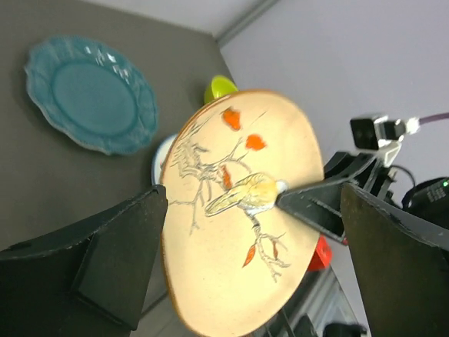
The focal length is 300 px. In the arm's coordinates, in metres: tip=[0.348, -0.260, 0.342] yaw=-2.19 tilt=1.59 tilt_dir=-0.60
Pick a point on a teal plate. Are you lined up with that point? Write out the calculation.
Teal plate: at (88, 95)
Where the gripper would land if lowered straight down: (27, 306)
Error right in the image ≈ -0.053 m, after correcting for the viewing angle (in raw pixels, the point is right of the landing spot)
Error up in the image ≈ 0.289 m
Image right, in the arm's axes = (cos(yaw), sin(yaw)) = (cos(-2.19), sin(-2.19)) = (-0.580, -0.814)
Image up, in the arm's axes = (-sin(yaw), cos(yaw)) = (0.814, -0.580)
Move = error right * image right + error up * image up = -0.053 * (-0.580, -0.814) + 0.289 * (0.814, -0.580) = (0.266, -0.124) m
Goal = tip + move = (0.348, -0.260) + (0.266, -0.124) = (0.614, -0.384) m
Distance to move = sqrt(0.266^2 + (-0.124)^2) = 0.293 m
Lined up (within 0.02 m)? 0.293 >= 0.02, so no
